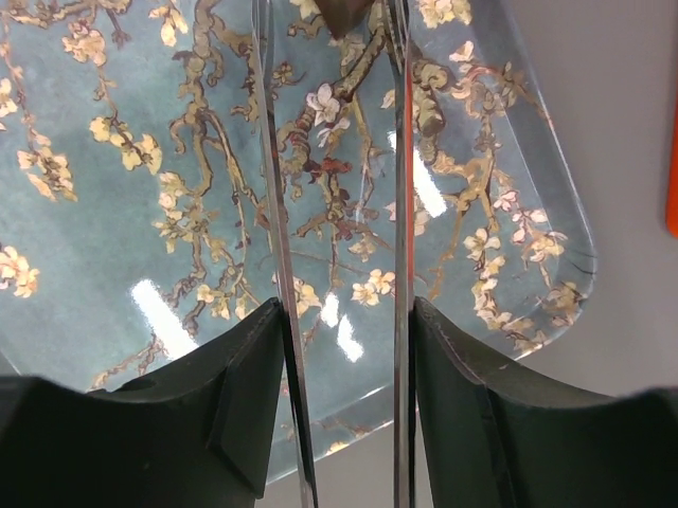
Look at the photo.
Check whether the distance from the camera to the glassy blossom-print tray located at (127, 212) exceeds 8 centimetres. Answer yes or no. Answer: yes
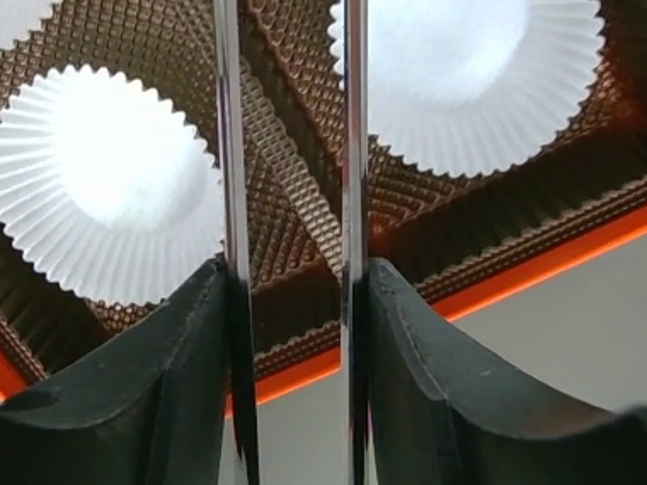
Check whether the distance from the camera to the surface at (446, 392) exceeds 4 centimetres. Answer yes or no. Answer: yes
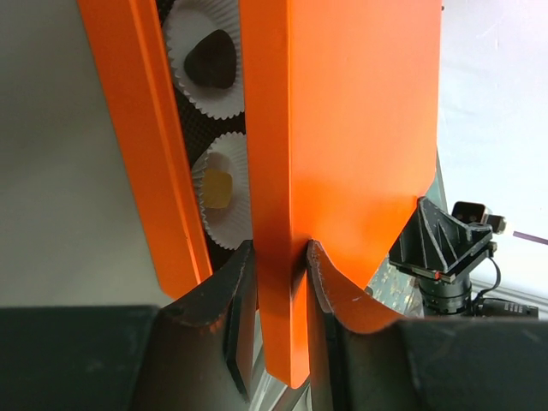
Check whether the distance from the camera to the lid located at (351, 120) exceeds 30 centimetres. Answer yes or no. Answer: no
